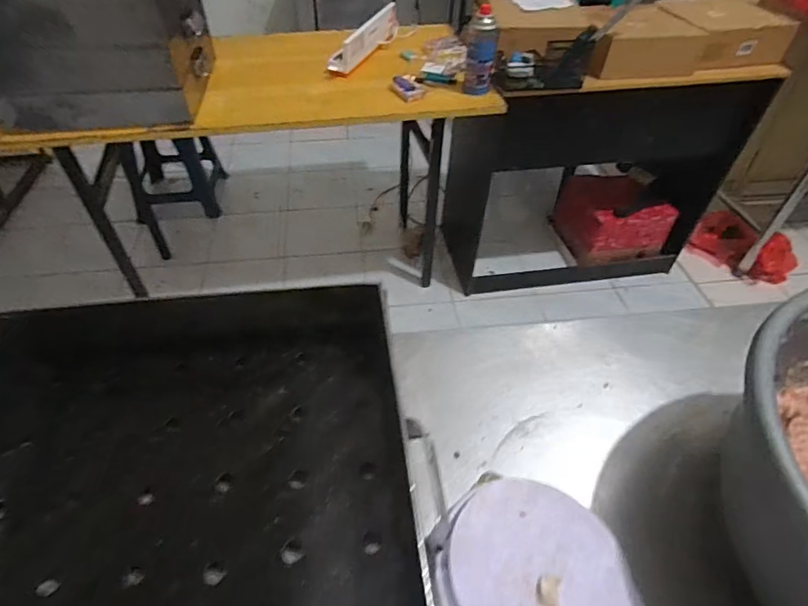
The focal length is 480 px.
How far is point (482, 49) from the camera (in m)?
1.098
